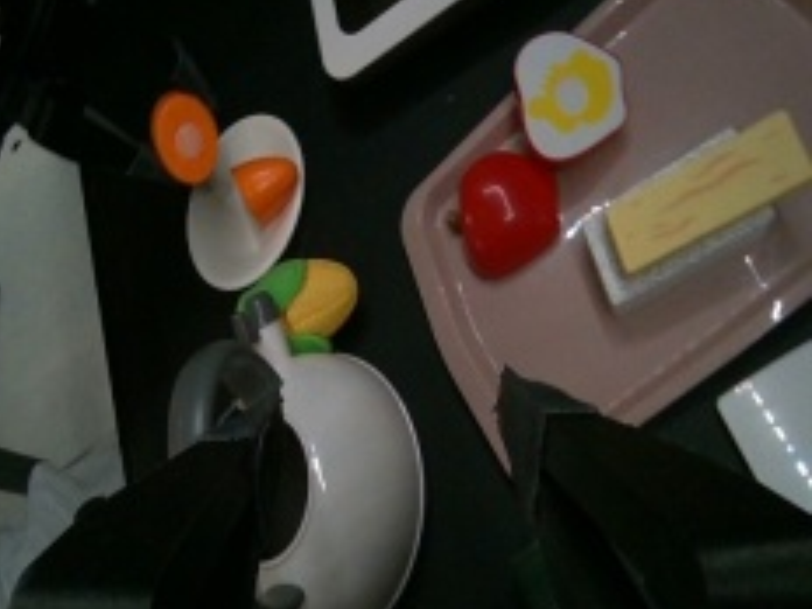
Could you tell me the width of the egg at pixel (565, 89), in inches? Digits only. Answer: 1.8
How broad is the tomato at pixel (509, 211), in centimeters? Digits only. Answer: 5.2
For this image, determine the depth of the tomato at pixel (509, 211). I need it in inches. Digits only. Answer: 11.1
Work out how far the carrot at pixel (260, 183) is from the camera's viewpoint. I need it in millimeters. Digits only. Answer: 371
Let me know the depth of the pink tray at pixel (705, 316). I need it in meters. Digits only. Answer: 0.250
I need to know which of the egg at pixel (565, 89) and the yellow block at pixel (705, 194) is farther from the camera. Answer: egg
